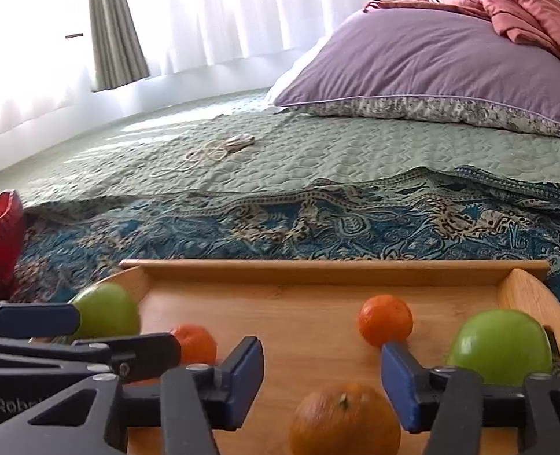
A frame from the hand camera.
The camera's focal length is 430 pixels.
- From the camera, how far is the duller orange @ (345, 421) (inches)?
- ~6.6 inches
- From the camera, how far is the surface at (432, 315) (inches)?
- ~11.0 inches
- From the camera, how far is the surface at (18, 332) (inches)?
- ~7.9 inches
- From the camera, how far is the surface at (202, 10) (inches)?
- ~60.8 inches
